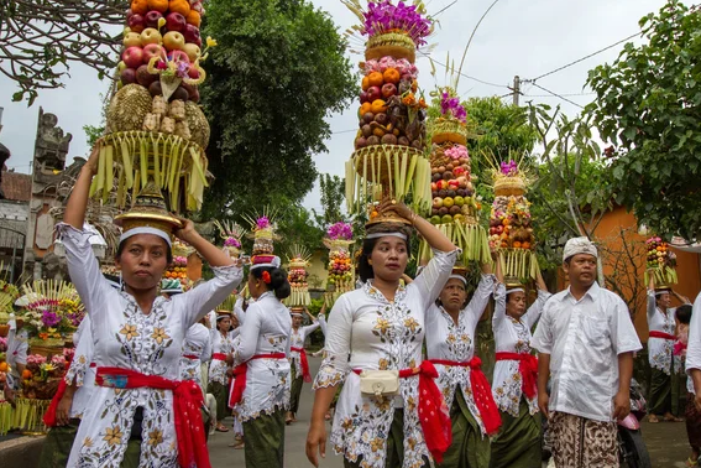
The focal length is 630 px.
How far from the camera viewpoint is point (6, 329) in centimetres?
585

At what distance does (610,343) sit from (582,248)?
2.34ft

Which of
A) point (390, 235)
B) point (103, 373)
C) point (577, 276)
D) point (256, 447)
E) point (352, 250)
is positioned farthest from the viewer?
point (352, 250)

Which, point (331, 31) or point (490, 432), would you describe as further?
point (331, 31)

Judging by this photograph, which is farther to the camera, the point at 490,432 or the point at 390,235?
the point at 490,432

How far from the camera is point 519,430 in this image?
589 cm

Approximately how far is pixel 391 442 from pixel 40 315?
455 centimetres

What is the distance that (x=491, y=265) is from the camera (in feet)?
17.0

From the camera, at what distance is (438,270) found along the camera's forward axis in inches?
147

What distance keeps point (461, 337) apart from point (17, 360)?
220 inches

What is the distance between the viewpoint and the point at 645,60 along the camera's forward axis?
550 cm

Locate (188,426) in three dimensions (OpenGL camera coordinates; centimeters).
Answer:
(-76, -90, -292)

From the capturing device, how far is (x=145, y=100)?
3194 mm

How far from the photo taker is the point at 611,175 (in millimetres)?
5791

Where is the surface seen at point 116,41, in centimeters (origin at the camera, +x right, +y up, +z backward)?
(-206, 170, -551)

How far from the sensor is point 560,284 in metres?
17.1

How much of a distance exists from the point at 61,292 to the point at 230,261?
4.37 meters

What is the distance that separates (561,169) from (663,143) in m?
2.17

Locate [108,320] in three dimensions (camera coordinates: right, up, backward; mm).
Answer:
(-1120, -397, -2883)

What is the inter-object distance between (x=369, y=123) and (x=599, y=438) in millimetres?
2565

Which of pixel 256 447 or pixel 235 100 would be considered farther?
pixel 235 100

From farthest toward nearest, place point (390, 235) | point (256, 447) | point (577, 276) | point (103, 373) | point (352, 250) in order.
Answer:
point (352, 250) > point (256, 447) > point (577, 276) > point (390, 235) > point (103, 373)

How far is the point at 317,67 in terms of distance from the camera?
60.3ft
